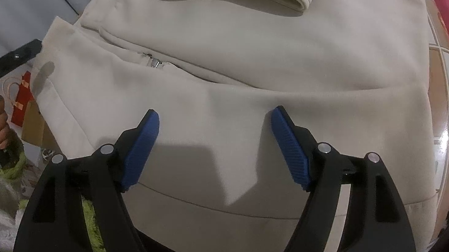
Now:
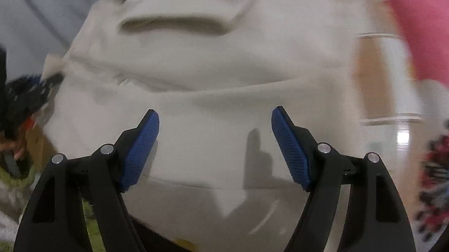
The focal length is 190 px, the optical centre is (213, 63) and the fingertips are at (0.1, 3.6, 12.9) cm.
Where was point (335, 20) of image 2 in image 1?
[409, 23]
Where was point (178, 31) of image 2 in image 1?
[230, 4]
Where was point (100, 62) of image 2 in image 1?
[120, 34]
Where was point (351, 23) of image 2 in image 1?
[423, 30]
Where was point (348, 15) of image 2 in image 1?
[420, 21]
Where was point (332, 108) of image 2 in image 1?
[416, 124]
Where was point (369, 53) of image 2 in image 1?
[435, 66]
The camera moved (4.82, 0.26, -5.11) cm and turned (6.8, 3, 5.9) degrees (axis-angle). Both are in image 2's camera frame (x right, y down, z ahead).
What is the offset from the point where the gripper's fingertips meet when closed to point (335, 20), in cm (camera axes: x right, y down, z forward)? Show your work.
Same point in image 1: (409, 23)
Lens distortion: too large to triangulate
Estimated depth ≈ 17.0 cm
Right of the camera ≈ 13.2 cm
Down from the camera ≈ -4.7 cm
From the fingertips = (right, down, depth) − fingertips = (13.2, -4.7, 17.0) − (0.1, 3.6, 12.9) = (13.1, -8.3, 4.1) cm
Would closing now pinch that exact spot? no
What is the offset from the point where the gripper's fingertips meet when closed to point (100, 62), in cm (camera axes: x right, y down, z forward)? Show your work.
Same point in image 1: (120, 34)
Lens distortion: too large to triangulate
Estimated depth ≈ 23.9 cm
Right of the camera ≈ -16.4 cm
Down from the camera ≈ -0.3 cm
From the fingertips = (right, down, depth) − fingertips = (-16.4, -0.3, 23.9) − (0.1, 3.6, 12.9) = (-16.5, -3.9, 11.0) cm
Would closing now pinch that exact spot? no
